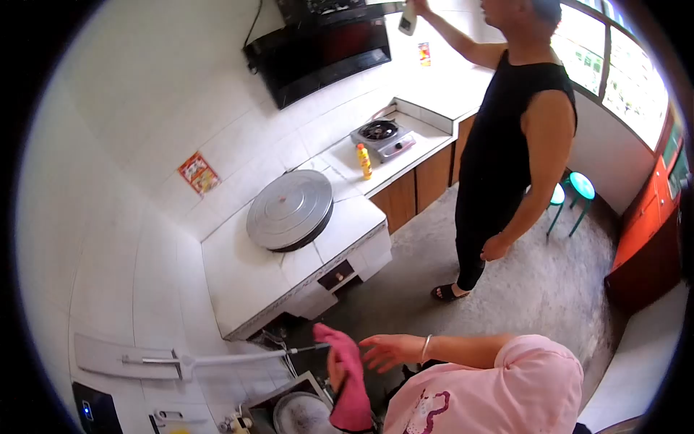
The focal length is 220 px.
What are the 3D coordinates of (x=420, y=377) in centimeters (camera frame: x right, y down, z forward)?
(15.2, 35.0, 43.2)

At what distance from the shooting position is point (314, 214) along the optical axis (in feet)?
3.76

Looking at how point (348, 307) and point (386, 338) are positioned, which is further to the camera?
point (348, 307)

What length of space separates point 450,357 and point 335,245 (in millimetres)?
808

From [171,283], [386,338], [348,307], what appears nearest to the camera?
[386,338]

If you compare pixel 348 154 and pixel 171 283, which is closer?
pixel 171 283

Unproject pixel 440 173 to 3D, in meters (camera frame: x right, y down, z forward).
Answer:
(0.658, -0.450, 1.620)

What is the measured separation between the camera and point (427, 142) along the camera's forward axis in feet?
4.38

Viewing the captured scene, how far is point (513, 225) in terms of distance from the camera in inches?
22.80

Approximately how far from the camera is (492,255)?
72.2 centimetres

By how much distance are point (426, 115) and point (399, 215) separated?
80.4 cm

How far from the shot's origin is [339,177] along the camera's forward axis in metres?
1.39

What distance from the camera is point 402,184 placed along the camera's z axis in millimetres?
1492

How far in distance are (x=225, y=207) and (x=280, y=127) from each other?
71.8 cm

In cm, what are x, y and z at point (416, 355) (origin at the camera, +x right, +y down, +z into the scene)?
(12.2, 25.2, 39.1)

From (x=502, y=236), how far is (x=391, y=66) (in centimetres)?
168.7

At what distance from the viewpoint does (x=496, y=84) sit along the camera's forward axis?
1.653 feet

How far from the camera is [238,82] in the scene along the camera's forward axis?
89.9 cm

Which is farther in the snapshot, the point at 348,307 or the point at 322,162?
the point at 348,307

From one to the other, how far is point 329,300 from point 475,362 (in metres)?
1.26

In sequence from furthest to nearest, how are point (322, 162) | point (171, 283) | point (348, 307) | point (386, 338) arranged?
point (348, 307), point (322, 162), point (171, 283), point (386, 338)

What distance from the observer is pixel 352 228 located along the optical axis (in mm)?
1142

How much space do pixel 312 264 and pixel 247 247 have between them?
1.400ft
